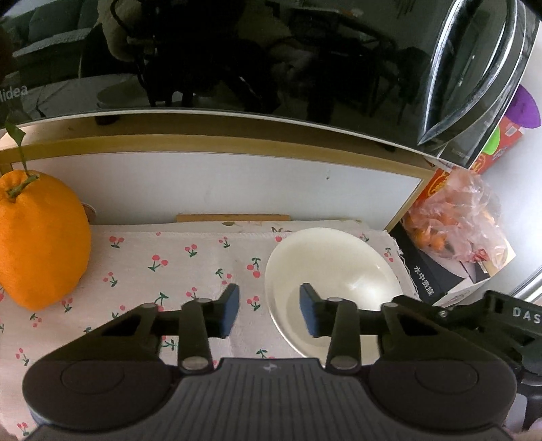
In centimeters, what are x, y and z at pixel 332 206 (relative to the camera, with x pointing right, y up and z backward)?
(7.2, 2.7, -28.1)

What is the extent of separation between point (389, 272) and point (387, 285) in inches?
0.46

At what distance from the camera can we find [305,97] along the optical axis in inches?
5.30

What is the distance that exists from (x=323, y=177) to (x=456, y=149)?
14.4 centimetres

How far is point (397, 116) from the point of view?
0.512 feet

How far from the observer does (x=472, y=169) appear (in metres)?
0.385

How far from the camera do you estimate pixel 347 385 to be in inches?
1.95

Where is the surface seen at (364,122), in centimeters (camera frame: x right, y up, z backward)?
(6.6, 7.5, -15.6)

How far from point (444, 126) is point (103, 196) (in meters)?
0.294

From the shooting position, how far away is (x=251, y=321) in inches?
7.14

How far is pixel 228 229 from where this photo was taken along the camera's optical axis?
23.4 centimetres

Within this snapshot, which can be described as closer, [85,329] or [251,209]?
[85,329]

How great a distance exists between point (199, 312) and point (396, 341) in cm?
6.8

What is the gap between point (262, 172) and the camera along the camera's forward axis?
224 millimetres

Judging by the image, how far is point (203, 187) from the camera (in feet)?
0.716

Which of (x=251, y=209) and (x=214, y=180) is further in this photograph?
(x=251, y=209)

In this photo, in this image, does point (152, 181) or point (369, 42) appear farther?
point (152, 181)

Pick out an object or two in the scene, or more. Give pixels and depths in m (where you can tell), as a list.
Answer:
- small cream-white ceramic bowl (333, 288): 0.202 m
- large black glass-fronted microwave oven (237, 58)
- green stem (23, 186)
